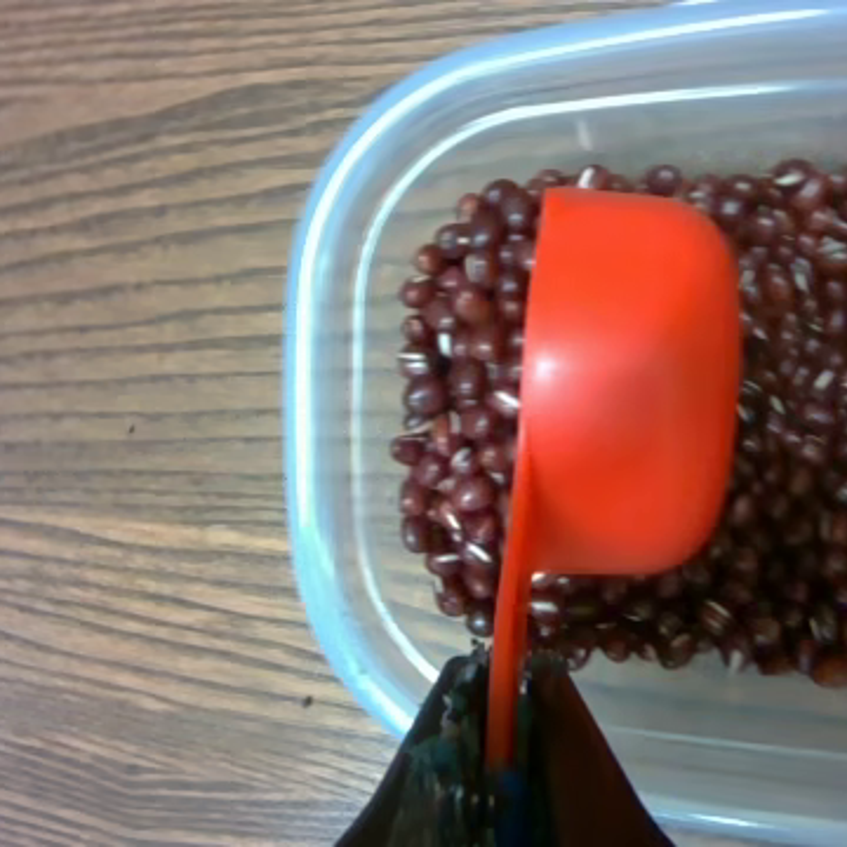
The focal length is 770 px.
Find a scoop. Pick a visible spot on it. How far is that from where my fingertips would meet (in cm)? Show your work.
Where the fingertips would meet: pixel (524, 700), depth ≈ 9.5 cm
Scoop: pixel (634, 292), depth ≈ 10.6 cm
Forward = object depth - fingertip depth = 10.6 - 9.5 = 1.1 cm
Right of the fingertips ≈ 1.5 cm
Down from the fingertips ≈ -5.2 cm
Total distance = √(forward² + right² + down²) = √(1.1² + 1.5² + (-5.2)²) = 5.5 cm
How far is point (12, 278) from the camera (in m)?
0.221
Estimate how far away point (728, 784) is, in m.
0.182
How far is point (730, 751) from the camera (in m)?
0.182
